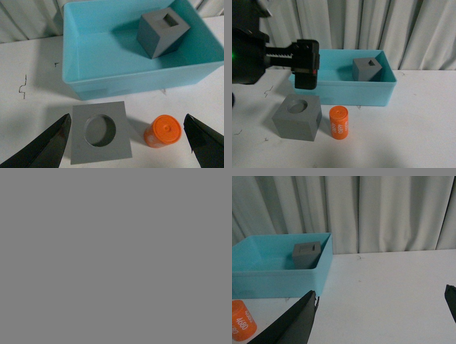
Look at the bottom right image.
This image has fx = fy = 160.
fingertips → the orange cylinder near (x=242, y=320) - 0.364 m.
